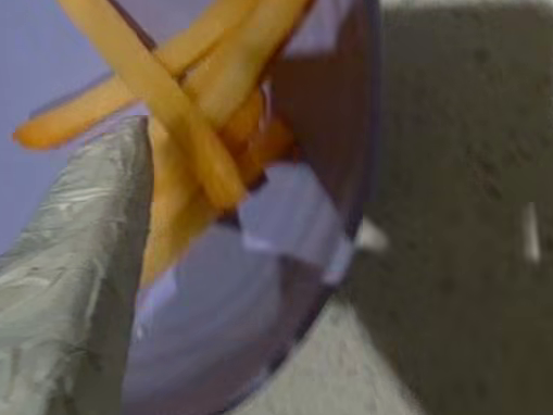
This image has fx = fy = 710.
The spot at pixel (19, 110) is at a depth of 19.8 cm.
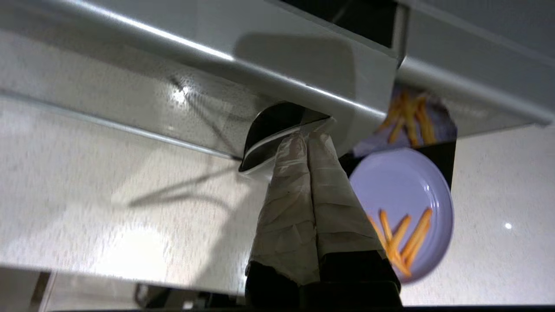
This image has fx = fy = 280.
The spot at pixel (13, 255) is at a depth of 30.7 cm.
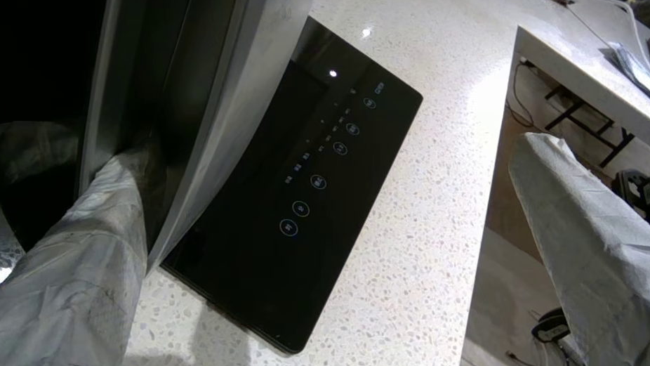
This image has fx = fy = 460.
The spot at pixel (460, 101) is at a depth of 51.6 cm.
